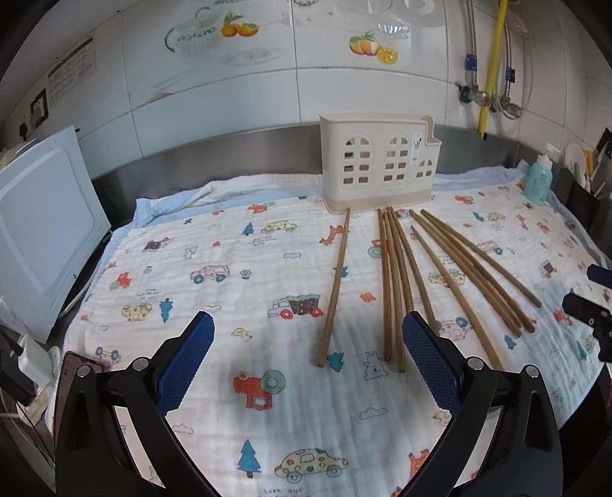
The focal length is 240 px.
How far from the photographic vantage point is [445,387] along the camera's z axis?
62 mm

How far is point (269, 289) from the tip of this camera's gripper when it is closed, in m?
0.121

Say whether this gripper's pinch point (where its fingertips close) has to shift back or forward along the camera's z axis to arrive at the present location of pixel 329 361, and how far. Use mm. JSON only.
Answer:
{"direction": "forward", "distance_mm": 50}

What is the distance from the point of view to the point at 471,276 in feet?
0.749

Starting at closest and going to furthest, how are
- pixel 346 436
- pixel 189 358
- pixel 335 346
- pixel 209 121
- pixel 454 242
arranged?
pixel 189 358, pixel 346 436, pixel 335 346, pixel 454 242, pixel 209 121

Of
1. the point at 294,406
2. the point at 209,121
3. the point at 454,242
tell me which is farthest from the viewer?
the point at 209,121

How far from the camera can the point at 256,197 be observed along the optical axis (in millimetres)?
398

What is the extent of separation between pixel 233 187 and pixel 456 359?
0.408m

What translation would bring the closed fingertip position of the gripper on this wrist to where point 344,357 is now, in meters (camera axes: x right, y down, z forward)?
(0.031, 0.058, 0.052)

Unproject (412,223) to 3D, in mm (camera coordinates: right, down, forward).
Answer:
(151, -34, 319)

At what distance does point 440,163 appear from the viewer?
45.9 cm

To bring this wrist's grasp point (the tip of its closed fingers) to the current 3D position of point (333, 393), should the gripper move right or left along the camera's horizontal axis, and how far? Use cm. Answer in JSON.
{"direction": "right", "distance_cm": 2.0}

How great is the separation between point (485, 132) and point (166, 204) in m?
0.760

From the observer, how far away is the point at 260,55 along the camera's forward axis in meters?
0.303

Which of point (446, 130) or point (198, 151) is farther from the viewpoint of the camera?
point (446, 130)

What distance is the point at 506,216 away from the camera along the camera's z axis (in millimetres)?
323

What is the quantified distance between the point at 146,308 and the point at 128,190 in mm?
315

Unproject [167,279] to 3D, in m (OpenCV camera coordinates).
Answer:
(-0.181, 0.041, 0.262)

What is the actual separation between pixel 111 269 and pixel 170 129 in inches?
10.88

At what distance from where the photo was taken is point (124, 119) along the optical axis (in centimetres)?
31.0

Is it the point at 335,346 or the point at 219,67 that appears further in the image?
the point at 219,67

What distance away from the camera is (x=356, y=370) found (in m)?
0.172

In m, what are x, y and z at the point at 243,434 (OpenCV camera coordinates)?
(-0.049, 0.141, 0.131)

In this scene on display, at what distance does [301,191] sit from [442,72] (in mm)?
416

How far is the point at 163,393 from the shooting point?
0.056 metres

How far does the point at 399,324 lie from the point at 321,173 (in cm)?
32.6

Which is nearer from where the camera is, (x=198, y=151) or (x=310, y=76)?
(x=310, y=76)
